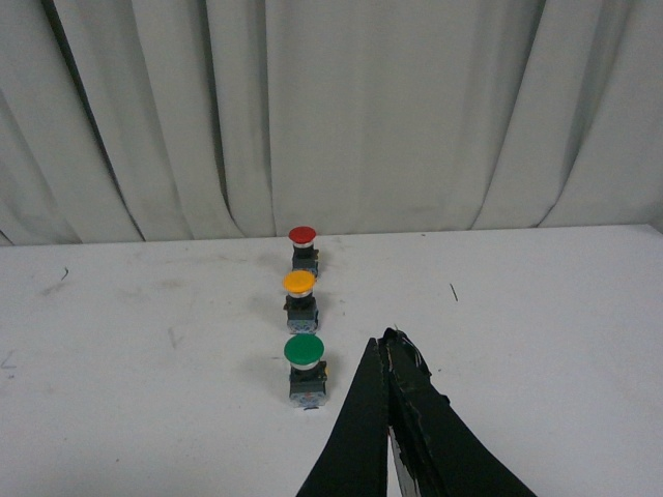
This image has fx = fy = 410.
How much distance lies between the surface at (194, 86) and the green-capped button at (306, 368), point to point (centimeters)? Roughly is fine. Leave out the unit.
39
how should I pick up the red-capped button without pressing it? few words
Grip the sides of its body, don't push down on the cap.
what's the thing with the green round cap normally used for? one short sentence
It's a push button, normally pressed by hand to start or switch on a machine.
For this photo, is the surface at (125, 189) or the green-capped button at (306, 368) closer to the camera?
green-capped button at (306, 368)
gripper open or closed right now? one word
Closed
